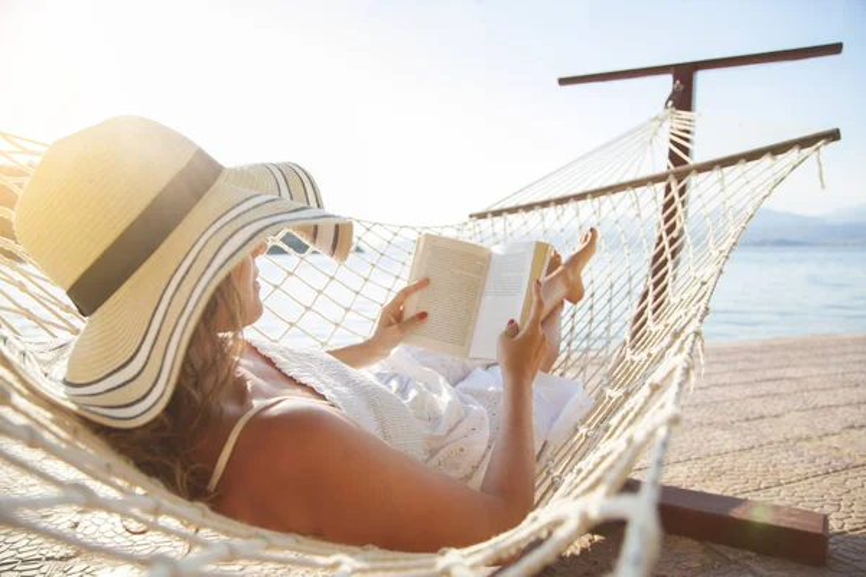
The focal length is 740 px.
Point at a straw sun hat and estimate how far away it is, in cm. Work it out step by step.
Pixel: (150, 250)
Endpoints: (61, 400), (220, 166)
Apparent span = sqrt((220 - 61)**2 + (400 - 166)**2) = 283 px
True span ~ 36.9 cm
Distance = focal length * true span / apparent span = 740 * 36.9 / 283 = 96.5 cm
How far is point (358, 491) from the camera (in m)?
0.975
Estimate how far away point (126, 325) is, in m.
0.957
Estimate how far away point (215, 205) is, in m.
0.987
